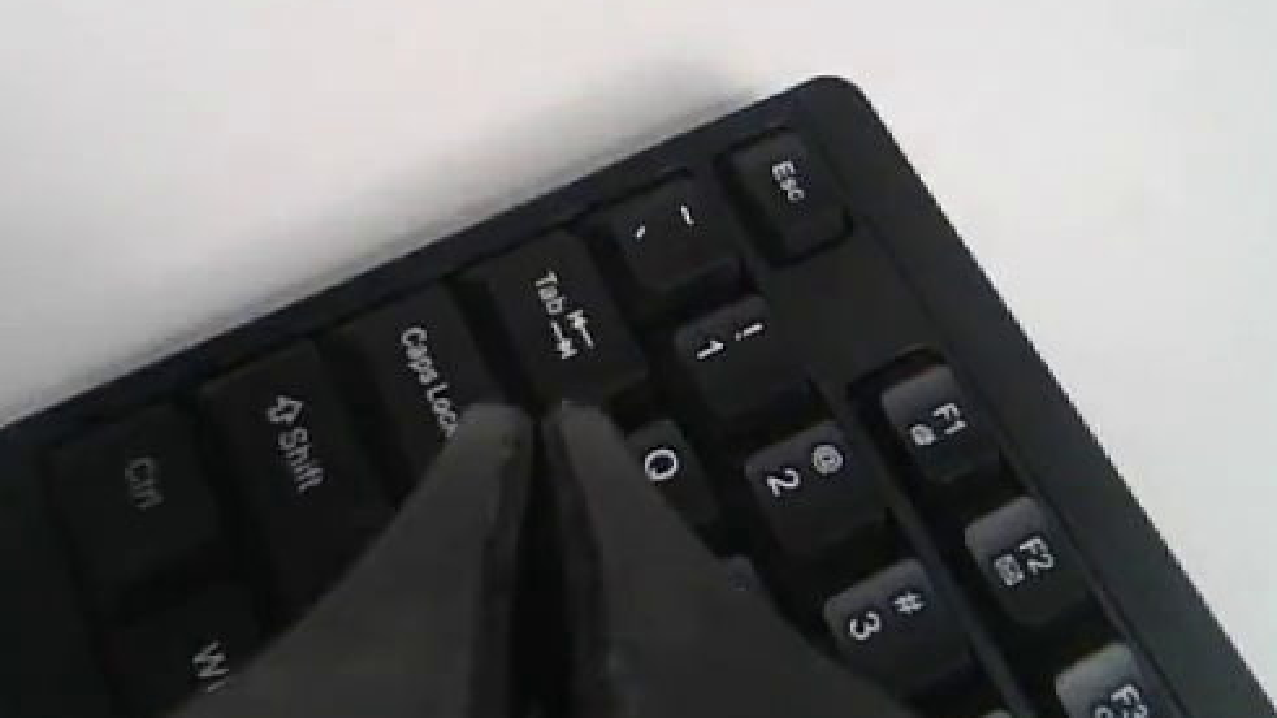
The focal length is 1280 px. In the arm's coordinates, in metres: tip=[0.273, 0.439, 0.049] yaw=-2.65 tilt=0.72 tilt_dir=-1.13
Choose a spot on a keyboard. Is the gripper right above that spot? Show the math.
Keyboard: pixel (755, 290)
Going straight down, the gripper lands at: (500, 609)
Offset right in the image ≈ 0.033 m
Offset up in the image ≈ 0.041 m
Image right, in the arm's axes = (cos(yaw), sin(yaw)) = (cos(-2.65), sin(-2.65)) = (-0.882, -0.472)
Image up, in the arm's axes = (-sin(yaw), cos(yaw)) = (0.472, -0.882)
Move = offset right * image right + offset up * image up = 0.033 * (-0.882, -0.472) + 0.041 * (0.472, -0.882) = (-0.010, -0.052) m
New position = tip + move = (0.273, 0.439) + (-0.010, -0.052) = (0.263, 0.387) m
Distance to move = sqrt((-0.010)^2 + (-0.052)^2) = 0.053 m
Lined up (within 0.02 m)? 0.053 >= 0.02, so no
